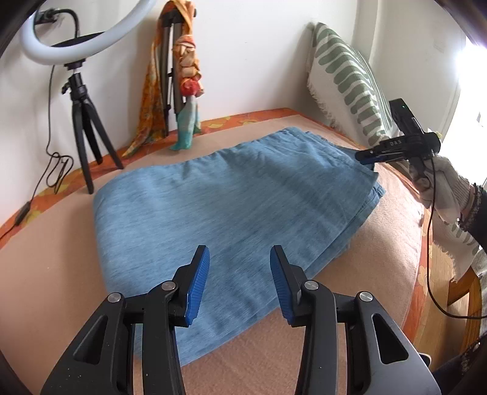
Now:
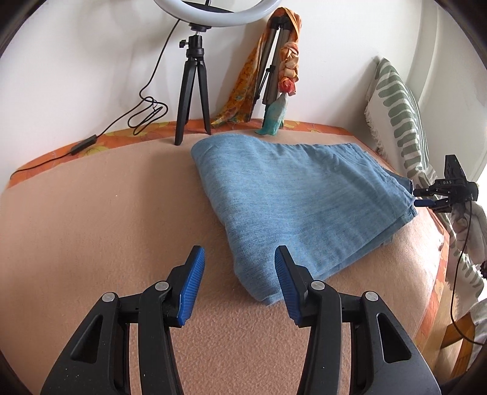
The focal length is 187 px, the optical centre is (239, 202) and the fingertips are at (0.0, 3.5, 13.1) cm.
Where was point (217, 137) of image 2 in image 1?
[111, 183]
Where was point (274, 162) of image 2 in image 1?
[176, 191]
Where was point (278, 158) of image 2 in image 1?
[180, 184]
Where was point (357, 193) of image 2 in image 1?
[288, 201]
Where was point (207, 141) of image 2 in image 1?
[102, 191]
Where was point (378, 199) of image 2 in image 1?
[320, 200]
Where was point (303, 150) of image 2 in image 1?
[220, 158]
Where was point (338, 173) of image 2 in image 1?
[263, 177]
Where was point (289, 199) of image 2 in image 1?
[189, 241]
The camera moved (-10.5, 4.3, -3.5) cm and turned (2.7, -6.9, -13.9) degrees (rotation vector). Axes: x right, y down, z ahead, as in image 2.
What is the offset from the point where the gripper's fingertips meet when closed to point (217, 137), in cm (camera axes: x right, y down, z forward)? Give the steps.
In image 1: (111, 183)
Lens distortion: too large to triangulate
Depth by eye ≈ 26.8 cm
Right of the camera ≈ -3.3 cm
Down from the camera ≈ -9.7 cm
Offset = (right, down, depth) − fingertips = (-3.3, -9.7, 26.8) − (0.0, 3.5, 13.1) = (-3.3, -13.2, 13.7) cm
If I closed now, would that point be between the fingertips? no
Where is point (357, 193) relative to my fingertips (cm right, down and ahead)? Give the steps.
In image 1: (288, 201)
Lens distortion: too large to triangulate
Depth by eye ≈ 26.4 cm
Right of the camera ≈ 19.5 cm
Down from the camera ≈ -1.4 cm
Offset = (right, down, depth) − fingertips = (19.5, -1.4, 26.4) − (0.0, 3.5, 13.1) = (19.5, -4.9, 13.3) cm
If I closed now, would that point be between the fingertips? no
